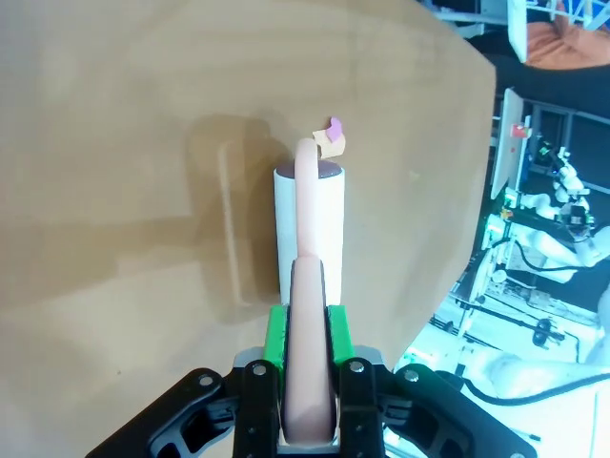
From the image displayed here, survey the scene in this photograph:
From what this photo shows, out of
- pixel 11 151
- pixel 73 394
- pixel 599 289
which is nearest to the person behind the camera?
pixel 11 151

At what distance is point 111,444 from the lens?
0.233 ft

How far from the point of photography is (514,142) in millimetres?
1907

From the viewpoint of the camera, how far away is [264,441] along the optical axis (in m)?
0.08

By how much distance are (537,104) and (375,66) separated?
4.52 meters

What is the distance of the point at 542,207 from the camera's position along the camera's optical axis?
7.022 feet

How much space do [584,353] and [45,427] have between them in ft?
16.08

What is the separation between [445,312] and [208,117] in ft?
7.02

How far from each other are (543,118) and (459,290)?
3.10m

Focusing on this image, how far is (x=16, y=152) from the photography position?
0.318 ft

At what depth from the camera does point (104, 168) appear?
131mm

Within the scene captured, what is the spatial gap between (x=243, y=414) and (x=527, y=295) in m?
5.14

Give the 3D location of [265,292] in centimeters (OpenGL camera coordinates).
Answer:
(-2.7, -4.0, -24.1)

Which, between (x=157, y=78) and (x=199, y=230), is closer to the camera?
(x=157, y=78)

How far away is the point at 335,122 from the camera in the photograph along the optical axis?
0.820 feet

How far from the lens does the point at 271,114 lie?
0.20m

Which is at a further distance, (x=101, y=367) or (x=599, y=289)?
(x=599, y=289)

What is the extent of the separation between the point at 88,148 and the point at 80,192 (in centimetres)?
1.9

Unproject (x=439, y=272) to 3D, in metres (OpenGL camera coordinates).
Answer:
(0.284, -0.077, -0.678)

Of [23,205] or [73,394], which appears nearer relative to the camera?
[23,205]

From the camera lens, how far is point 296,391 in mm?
107

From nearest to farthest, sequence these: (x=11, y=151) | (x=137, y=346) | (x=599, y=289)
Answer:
(x=11, y=151) < (x=137, y=346) < (x=599, y=289)

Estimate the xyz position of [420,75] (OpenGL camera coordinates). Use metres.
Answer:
(0.140, 0.189, -0.364)
